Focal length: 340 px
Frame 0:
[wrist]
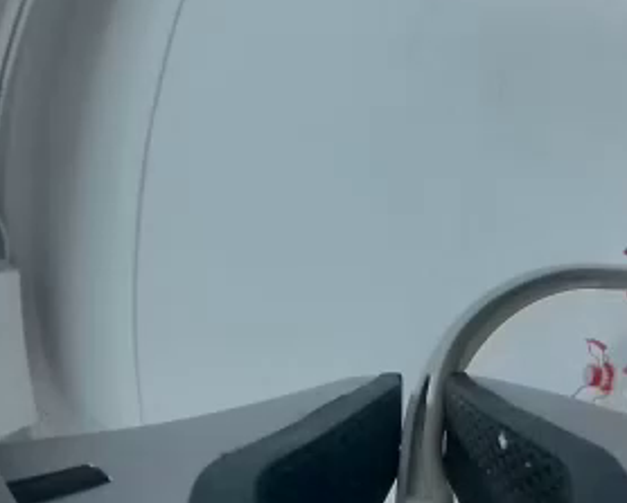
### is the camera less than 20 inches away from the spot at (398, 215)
no

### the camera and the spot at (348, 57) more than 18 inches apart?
yes

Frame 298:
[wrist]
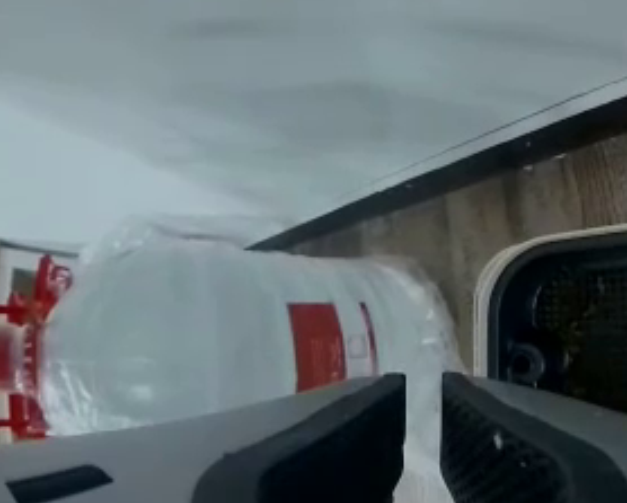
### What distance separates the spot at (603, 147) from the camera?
Depth: 11.1 inches.

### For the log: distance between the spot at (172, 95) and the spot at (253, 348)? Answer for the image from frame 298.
Somewhere around 9.4 inches.

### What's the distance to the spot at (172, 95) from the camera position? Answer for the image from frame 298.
I'd say 11.5 inches.

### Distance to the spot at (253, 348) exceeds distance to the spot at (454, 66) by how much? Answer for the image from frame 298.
4.3 inches more distance.

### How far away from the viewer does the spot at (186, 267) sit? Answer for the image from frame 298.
I'd estimate 13.2 inches.

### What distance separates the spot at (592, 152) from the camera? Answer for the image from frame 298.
The camera is 11.5 inches from the spot at (592, 152).

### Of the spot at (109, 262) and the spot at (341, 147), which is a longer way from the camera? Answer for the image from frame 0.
the spot at (109, 262)

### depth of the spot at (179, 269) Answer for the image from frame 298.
13.1 inches from the camera.

